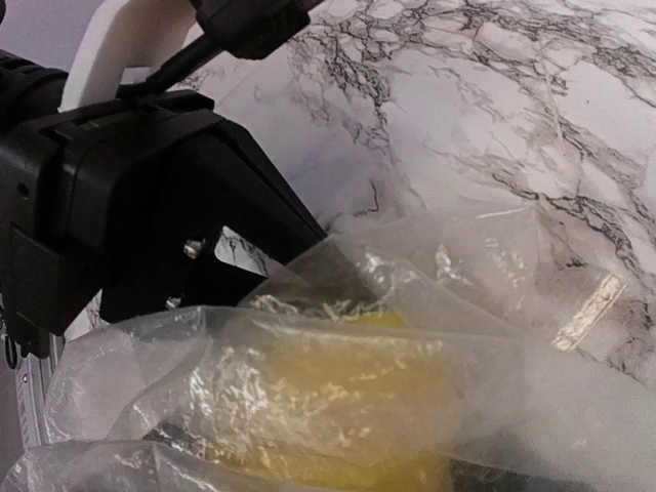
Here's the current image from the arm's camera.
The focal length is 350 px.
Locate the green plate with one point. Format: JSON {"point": null}
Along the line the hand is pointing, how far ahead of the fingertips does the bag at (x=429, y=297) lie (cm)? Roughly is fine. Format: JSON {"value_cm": 3}
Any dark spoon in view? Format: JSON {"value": false}
